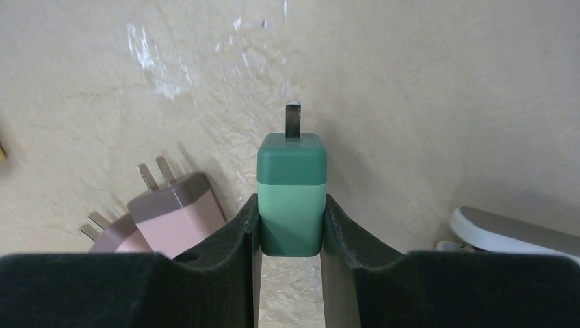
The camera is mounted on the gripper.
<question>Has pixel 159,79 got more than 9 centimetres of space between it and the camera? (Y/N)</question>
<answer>Y</answer>
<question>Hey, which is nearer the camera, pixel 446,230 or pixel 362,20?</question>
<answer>pixel 362,20</answer>
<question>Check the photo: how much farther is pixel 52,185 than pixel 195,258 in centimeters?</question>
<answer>13 centimetres</answer>
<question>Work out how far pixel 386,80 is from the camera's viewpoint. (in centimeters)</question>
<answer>15 centimetres</answer>
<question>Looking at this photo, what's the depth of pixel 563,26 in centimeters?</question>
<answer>13 centimetres</answer>
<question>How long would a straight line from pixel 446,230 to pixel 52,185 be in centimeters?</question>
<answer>26 centimetres</answer>
